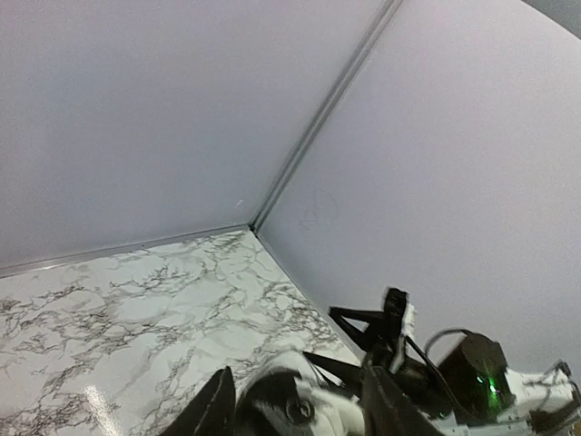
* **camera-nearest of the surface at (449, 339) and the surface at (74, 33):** surface at (74, 33)
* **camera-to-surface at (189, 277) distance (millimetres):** 688
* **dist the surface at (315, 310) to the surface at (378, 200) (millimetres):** 341
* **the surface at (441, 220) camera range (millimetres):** 640
